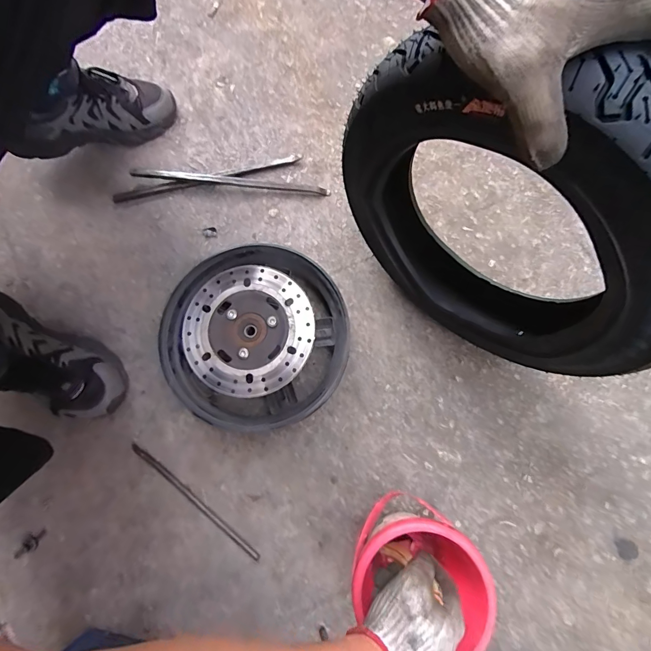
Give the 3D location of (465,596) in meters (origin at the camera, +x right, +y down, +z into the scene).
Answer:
(0.151, 0.292, 0.397)

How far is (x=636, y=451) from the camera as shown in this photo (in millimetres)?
545

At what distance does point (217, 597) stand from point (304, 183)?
673 mm

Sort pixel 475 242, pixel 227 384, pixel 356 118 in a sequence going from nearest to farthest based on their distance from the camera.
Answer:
pixel 356 118, pixel 227 384, pixel 475 242

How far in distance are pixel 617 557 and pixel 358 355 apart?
0.461 metres

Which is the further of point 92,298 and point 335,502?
point 92,298

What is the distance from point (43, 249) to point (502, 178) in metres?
0.822

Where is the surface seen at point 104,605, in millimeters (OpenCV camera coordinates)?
(-322, 408, 538)

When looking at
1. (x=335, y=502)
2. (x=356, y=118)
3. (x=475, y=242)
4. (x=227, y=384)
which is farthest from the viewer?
(x=475, y=242)

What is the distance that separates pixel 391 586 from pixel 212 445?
1.106ft

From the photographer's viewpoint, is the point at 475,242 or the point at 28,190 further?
the point at 28,190

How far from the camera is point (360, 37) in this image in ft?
2.406

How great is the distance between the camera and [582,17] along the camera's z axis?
0.200 m

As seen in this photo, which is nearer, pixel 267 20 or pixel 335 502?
pixel 335 502

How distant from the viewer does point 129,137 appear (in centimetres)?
67.7

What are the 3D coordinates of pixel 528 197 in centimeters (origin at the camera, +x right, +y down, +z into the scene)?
(35.1, -22.0, 63.6)

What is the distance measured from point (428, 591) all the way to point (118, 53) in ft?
3.396

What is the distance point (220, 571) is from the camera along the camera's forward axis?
542 mm

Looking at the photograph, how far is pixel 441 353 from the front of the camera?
582 millimetres

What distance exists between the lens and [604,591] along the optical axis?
512 millimetres

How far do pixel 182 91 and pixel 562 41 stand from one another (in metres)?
0.714

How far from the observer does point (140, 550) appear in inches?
21.72

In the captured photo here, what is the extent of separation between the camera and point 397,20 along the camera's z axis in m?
0.739
